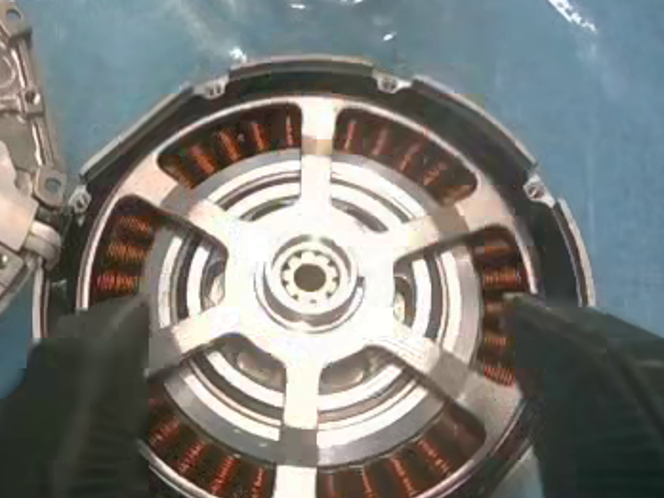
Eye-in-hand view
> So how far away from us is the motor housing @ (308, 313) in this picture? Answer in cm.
12.6 centimetres
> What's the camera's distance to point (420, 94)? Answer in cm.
14.6 centimetres
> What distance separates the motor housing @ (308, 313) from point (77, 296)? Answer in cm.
4.0 centimetres
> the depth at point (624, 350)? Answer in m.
0.083 metres
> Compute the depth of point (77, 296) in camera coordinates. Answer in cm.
12.5 centimetres
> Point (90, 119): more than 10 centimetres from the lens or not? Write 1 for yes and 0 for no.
1
